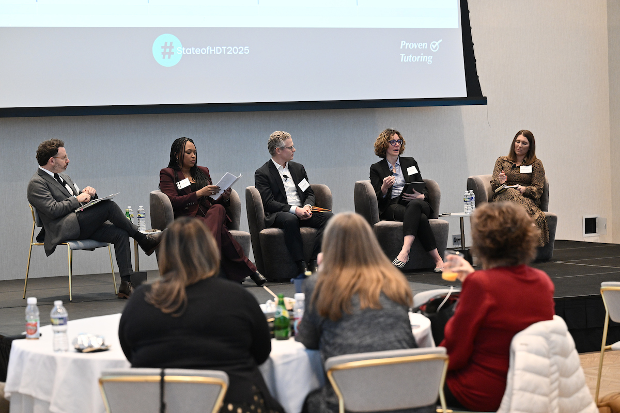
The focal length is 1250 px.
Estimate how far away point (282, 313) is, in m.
4.309
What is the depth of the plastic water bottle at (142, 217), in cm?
1017.2
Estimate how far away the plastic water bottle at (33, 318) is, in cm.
461.7
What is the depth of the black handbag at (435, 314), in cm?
469.9
